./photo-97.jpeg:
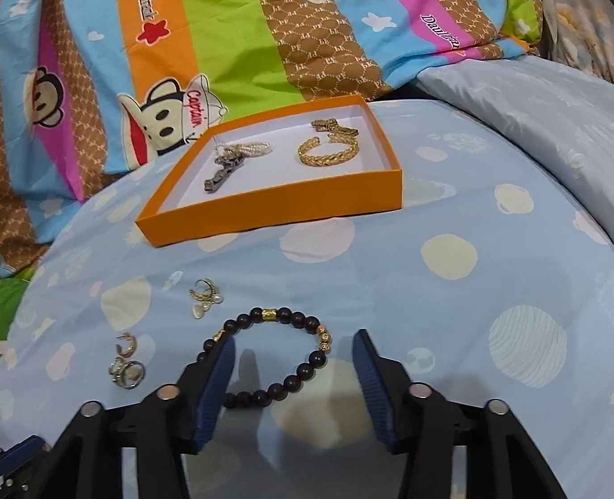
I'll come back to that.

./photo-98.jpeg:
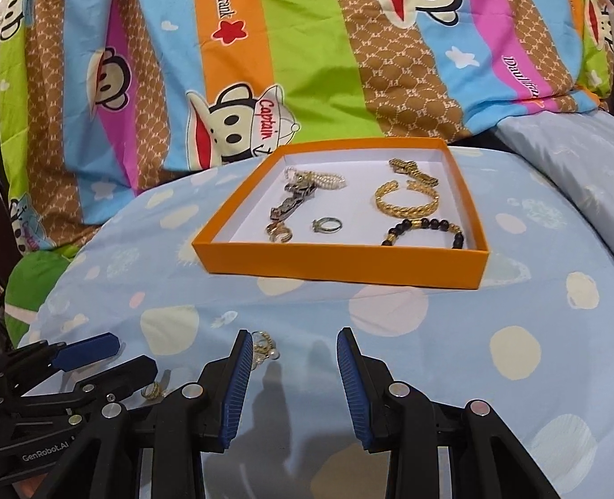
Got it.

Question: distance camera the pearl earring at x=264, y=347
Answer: 15.4 cm or so.

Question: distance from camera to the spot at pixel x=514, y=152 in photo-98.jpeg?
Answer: It's 29.9 cm away.

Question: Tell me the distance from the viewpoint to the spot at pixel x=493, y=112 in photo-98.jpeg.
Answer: Looks like 31.8 cm.

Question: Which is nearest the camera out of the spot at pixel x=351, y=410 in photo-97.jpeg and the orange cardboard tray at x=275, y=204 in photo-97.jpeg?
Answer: Closer: the spot at pixel x=351, y=410 in photo-97.jpeg

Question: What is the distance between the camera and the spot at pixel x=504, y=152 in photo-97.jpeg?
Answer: Maybe 21.2 cm.

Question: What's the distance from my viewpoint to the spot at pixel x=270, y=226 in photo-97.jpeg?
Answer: I'd say 19.8 cm.

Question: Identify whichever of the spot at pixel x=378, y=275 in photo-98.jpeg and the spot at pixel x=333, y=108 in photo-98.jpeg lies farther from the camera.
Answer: My answer is the spot at pixel x=333, y=108 in photo-98.jpeg.

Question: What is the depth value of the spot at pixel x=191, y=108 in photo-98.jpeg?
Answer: Approximately 45.1 cm.

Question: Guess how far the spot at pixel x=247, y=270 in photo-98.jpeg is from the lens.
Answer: 20.2 cm.

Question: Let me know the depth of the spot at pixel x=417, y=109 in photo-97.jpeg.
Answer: It's about 31.6 cm away.

